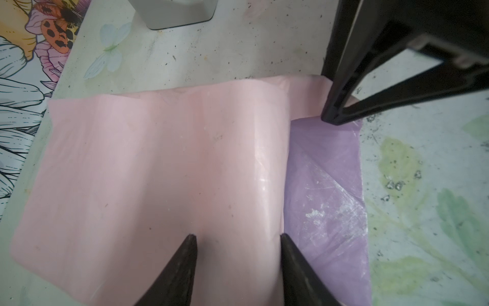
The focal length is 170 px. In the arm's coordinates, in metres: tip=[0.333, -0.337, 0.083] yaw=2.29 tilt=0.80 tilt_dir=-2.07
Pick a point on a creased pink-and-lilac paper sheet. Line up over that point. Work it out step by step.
Creased pink-and-lilac paper sheet: at (162, 165)
Where the gripper would land: (237, 247)
Offset right in the picture ≈ -0.050 m
Offset up in the picture ≈ 0.044 m
Picture right, in the arm's axes = (cos(yaw), sin(yaw)) = (cos(2.29), sin(2.29)) = (-0.659, 0.752)
Picture up, in the arm's axes = (-sin(yaw), cos(yaw)) = (-0.752, -0.659)
Move = offset right × picture right + offset up × picture up = -0.050 × (-0.659, 0.752) + 0.044 × (-0.752, -0.659) = (0.000, -0.067) m
New position = tip + move = (0.333, -0.337) + (0.000, -0.067) = (0.333, -0.404) m
Distance to move = √(0.000² + (-0.067)²) = 0.067 m
Already lined up (within 0.02 m)? 0.067 ≥ 0.02, so no
